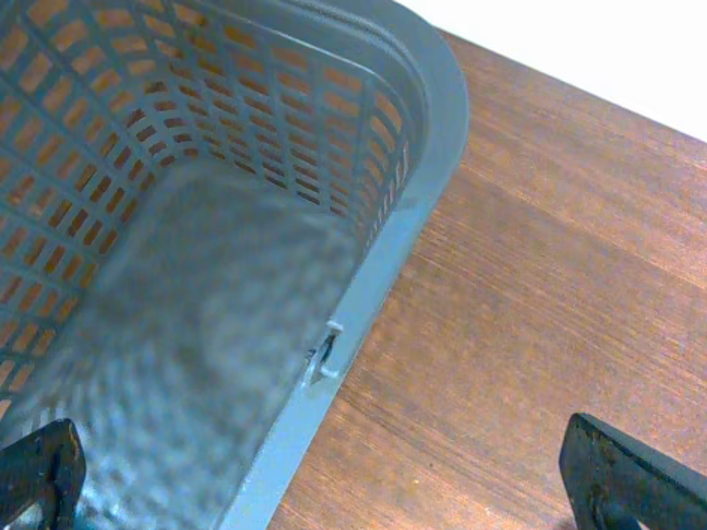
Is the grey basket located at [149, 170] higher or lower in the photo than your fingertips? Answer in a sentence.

In the photo, the grey basket located at [149, 170] appears higher than the fingertips.

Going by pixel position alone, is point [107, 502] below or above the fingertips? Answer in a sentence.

Point [107, 502] appears below the fingertips in the picture.

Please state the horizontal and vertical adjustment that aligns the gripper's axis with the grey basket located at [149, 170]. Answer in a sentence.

Go 6.9 in left and 1.9 in down.

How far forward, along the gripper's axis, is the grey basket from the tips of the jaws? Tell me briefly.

15.8 in in the pointing direction.

